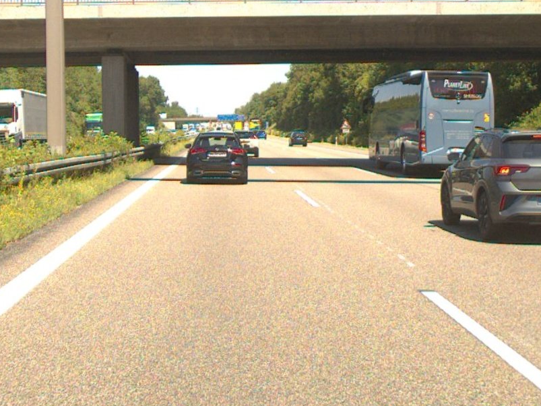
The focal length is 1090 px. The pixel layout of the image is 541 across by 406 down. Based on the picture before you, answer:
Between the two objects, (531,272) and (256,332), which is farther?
(531,272)

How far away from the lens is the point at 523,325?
885 centimetres

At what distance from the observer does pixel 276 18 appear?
4665 cm

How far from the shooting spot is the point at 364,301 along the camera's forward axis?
1001cm

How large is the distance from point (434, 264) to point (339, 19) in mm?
35214

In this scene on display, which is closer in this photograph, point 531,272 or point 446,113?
point 531,272

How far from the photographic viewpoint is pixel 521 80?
6686 centimetres

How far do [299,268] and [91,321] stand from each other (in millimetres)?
3969

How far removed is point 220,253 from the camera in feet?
45.2

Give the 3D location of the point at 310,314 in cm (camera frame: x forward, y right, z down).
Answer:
(930, 34, 89)

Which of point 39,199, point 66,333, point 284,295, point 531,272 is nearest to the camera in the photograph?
point 66,333

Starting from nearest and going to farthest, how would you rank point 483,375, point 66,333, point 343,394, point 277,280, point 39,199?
1. point 343,394
2. point 483,375
3. point 66,333
4. point 277,280
5. point 39,199

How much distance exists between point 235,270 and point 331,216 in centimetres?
778

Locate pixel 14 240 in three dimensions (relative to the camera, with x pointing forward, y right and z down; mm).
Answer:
(14932, -3514, 486)

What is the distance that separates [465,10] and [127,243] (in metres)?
33.9

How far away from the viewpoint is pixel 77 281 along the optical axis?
436 inches

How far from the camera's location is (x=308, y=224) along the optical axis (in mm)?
17970

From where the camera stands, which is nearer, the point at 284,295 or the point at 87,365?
the point at 87,365

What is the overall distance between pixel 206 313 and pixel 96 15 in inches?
1479

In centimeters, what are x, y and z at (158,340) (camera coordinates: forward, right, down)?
(806, -82, 96)

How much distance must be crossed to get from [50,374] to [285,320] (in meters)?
2.50

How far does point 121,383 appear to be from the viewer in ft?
21.8

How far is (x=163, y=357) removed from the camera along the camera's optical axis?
7.47 meters
